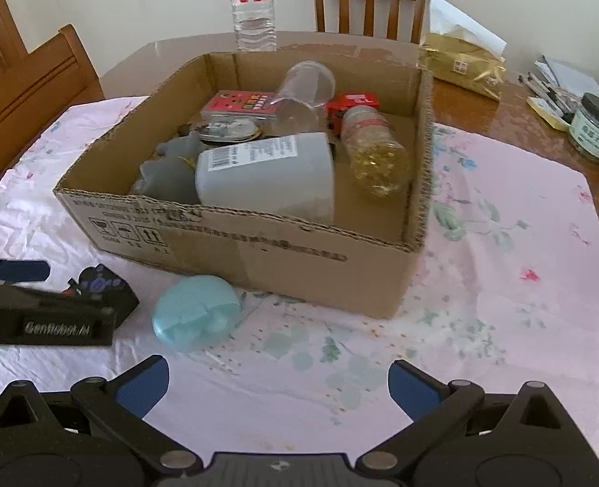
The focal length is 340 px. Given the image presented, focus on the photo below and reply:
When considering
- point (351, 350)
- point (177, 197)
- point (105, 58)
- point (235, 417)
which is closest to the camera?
point (235, 417)

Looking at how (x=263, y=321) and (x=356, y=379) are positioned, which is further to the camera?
(x=263, y=321)

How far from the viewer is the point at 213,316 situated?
20.2 cm

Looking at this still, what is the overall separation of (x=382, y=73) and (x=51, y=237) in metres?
0.373

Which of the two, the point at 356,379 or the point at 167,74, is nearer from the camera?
the point at 356,379

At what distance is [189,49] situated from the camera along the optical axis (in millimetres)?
559

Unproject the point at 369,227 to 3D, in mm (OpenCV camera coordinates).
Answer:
(51, -12, 248)

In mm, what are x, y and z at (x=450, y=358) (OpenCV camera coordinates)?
(99, 71, 197)

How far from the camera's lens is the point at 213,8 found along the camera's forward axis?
110.6 cm

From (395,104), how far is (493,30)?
103.8 cm

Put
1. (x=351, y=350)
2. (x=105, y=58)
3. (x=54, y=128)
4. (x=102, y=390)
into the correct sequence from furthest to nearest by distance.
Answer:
(x=105, y=58)
(x=54, y=128)
(x=351, y=350)
(x=102, y=390)

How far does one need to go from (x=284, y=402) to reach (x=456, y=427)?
0.459ft

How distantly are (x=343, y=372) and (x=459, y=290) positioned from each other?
0.104 m

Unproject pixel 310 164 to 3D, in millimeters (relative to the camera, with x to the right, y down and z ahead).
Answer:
(7, -47, 198)

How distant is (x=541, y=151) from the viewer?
0.339 m

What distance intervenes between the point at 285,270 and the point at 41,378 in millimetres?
208

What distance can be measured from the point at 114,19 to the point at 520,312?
69.83 inches

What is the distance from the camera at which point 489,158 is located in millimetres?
319

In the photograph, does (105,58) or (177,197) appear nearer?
(177,197)

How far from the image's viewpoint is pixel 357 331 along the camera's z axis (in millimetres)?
213

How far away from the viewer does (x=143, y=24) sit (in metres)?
1.186

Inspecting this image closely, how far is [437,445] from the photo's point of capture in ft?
0.195

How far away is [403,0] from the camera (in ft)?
2.959
